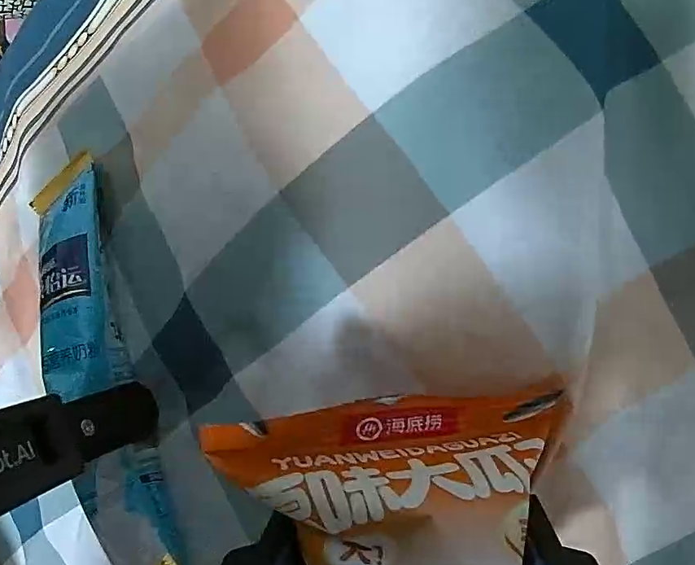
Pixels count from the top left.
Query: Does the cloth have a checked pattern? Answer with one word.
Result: Yes
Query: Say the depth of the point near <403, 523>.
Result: Around 83 millimeters.
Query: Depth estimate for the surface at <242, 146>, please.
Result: Around 135 millimeters.
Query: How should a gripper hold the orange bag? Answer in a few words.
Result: Gently, without crushing or tearing it.
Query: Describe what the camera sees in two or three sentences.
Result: Two packaged items lie on a checked cloth in blue, grey, white and peach. One is an orange bag with large white Chinese lettering, held at the bottom of the view near dark gripper parts, and the other is a slim blue packet with a yellow end on the left. A black device part with white lettering juts in from the left edge, partly covering the blue packet.
